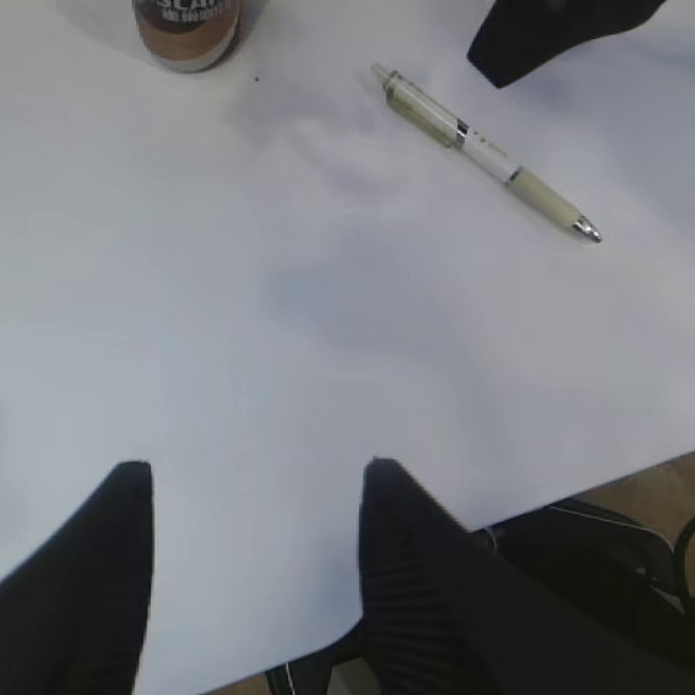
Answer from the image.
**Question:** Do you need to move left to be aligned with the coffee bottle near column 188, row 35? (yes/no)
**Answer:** yes

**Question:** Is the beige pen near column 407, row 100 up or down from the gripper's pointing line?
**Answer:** The gripper should go up.

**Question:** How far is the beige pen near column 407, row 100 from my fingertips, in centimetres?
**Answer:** About 30.5 centimetres straight-line.

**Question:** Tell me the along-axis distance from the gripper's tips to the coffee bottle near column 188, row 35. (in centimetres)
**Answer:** Estimated 27.3 centimetres.

